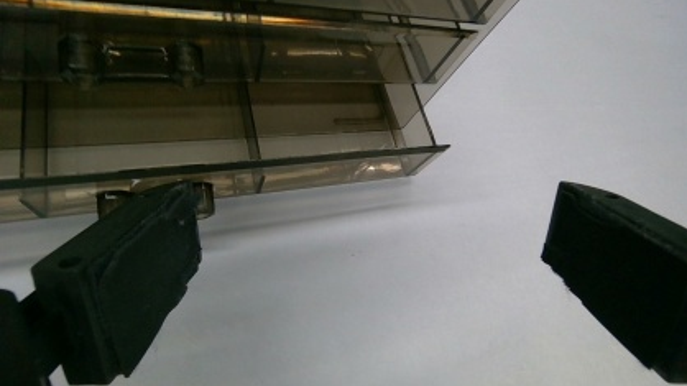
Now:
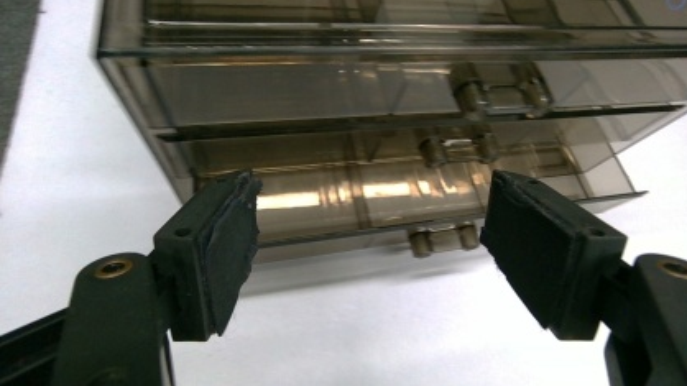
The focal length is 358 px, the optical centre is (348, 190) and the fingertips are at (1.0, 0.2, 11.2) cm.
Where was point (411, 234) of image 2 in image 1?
[99, 195]
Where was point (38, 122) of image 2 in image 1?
out of view
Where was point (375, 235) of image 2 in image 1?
[49, 191]
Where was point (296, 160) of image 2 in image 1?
out of view
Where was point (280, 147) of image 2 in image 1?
out of view
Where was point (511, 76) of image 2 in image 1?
out of view
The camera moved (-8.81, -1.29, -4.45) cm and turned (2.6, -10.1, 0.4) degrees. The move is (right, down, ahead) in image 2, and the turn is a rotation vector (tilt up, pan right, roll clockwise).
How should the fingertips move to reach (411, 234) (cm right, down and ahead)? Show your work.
Match in image 1: (99, 195)
Lens distortion: small
With the camera's turn undone = (99, 195) rotated by (-2.6, 10.1, -0.4) degrees = (183, 211)
Disparity in x = 183 - 411 = -228 px
Pixels from centre = 183 - 348 = -165 px
Depth = (focal length · move right - pixels from centre · move ahead) / disparity = (358 · (-8.81) - (-165) · (-4.45)) / (-228) = (-3153.98 - 734.25) / (-228) = -3888.23 / (-228) = 17.1 cm
Right of the camera = (x - centre x) · depth / focal length = (411 - 348) · 17.1 / 358 = 3.0 cm
Down from the camera = (y - centre y) · depth / focal length = (234 - 190) · 17.1 / 358 = 2.1 cm
From the fingertips = (right, down, depth) - fingertips = (3.0, 2.1, 17.1) - (1.0, 0.2, 11.2) = (2.0, 1.9, 5.9) cm
Between the fingers? no
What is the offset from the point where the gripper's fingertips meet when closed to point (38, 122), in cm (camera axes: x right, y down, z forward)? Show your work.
Match in image 1: out of view, so can't triangulate
Depth by eye ≈ 17.5 cm
Right of the camera ≈ -15.3 cm
Down from the camera ≈ -3.4 cm
From the fingertips = (right, down, depth) - fingertips = (-15.3, -3.4, 17.5) - (1.0, 0.2, 11.2) = (-16.3, -3.6, 6.3) cm
Between the fingers? no
